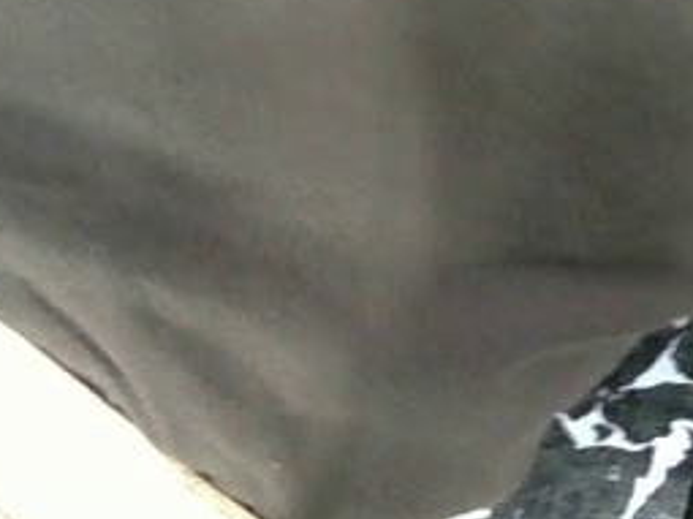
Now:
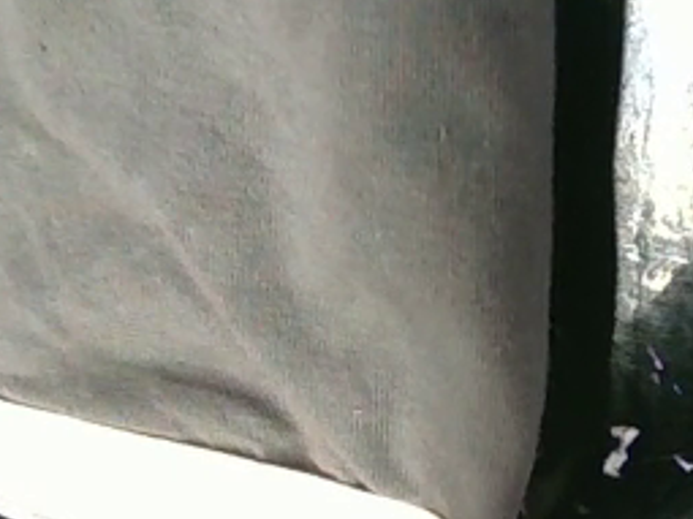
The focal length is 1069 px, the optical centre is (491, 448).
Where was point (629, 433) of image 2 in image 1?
out of view
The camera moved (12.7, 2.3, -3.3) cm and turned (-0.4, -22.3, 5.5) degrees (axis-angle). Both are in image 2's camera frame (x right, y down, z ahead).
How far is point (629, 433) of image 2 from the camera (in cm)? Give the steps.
In image 1: out of view, so can't triangulate
Estimated depth ≈ 12.9 cm
